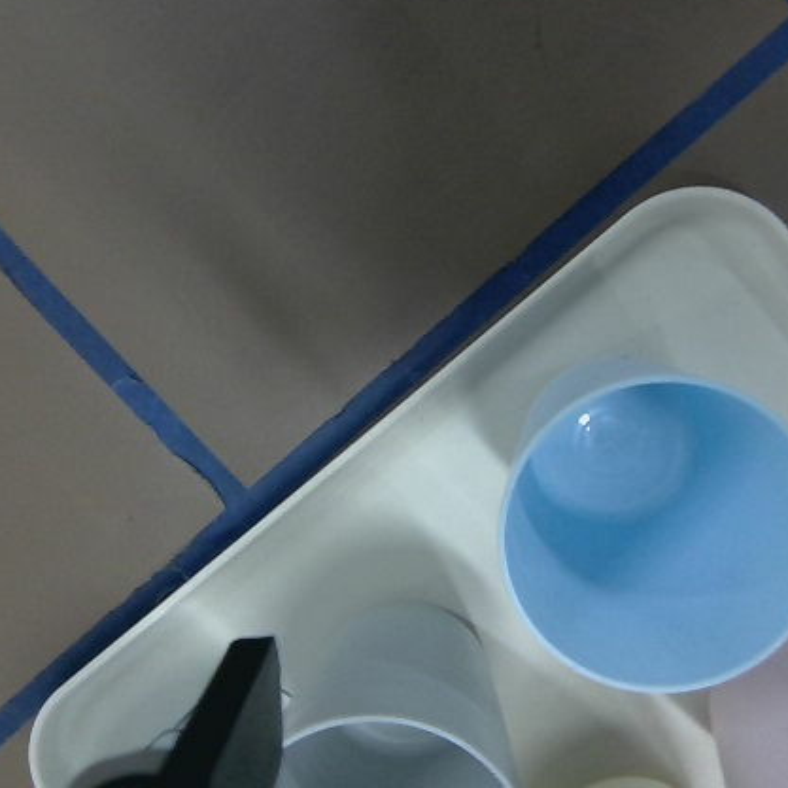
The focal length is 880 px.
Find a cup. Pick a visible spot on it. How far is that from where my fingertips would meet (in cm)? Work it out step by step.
Where the fingertips would meet: at (541, 652), depth ≈ 16.0 cm
Cup: at (399, 713), depth ≈ 21.3 cm
Ahead = object depth - fingertip depth = 21.3 - 16.0 = 5.3 cm
Right of the fingertips ≈ -3.1 cm
Down from the fingertips ≈ 3.4 cm
Straight-line distance = sqrt(ahead^2 + right^2 + down^2) = sqrt(5.3^2 + (-3.1)^2 + 3.4^2) = 7.0 cm
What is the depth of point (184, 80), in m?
0.27
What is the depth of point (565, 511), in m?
0.28
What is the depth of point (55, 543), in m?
0.29
